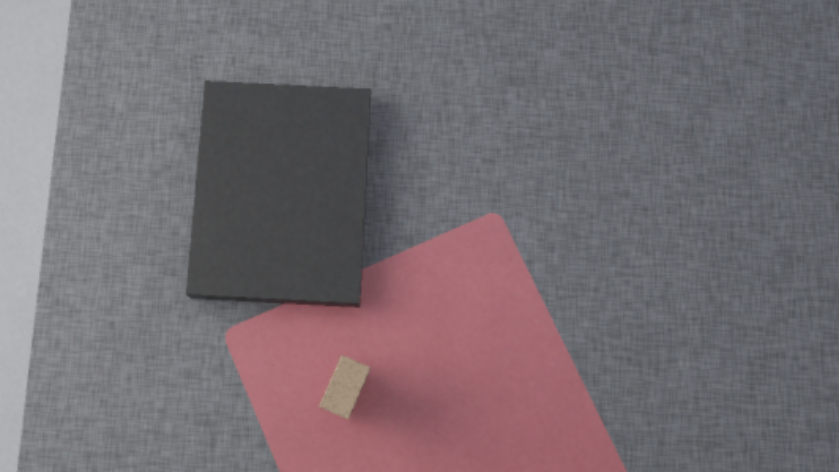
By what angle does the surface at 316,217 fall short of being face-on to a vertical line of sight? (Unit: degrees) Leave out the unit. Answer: 0
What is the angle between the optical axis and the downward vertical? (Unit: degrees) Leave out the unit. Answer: 13
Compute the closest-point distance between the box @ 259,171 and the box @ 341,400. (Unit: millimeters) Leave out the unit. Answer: 58
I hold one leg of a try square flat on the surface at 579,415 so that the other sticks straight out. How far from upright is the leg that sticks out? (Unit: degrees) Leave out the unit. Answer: 0
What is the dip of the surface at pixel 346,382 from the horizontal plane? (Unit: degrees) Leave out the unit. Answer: 0
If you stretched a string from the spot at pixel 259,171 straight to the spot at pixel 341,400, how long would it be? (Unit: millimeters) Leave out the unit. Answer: 266
